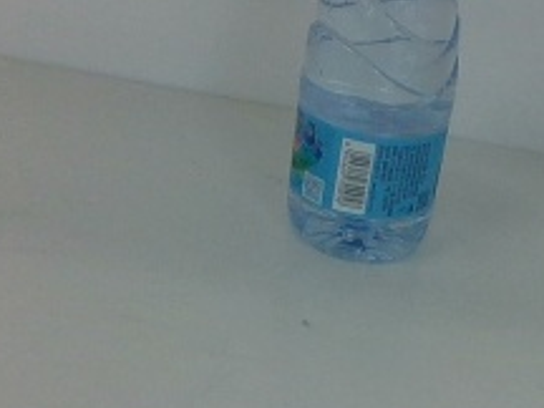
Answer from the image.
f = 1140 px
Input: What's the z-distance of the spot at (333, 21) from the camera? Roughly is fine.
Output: roughly 0.46 m
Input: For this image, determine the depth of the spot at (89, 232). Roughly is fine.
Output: roughly 0.49 m
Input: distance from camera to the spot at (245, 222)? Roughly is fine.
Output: roughly 0.52 m
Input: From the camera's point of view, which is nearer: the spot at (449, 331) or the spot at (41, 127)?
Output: the spot at (449, 331)
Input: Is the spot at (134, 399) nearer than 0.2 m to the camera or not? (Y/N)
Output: N
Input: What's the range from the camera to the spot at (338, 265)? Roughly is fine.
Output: roughly 0.50 m
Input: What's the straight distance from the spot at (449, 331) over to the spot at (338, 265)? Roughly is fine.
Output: roughly 0.06 m
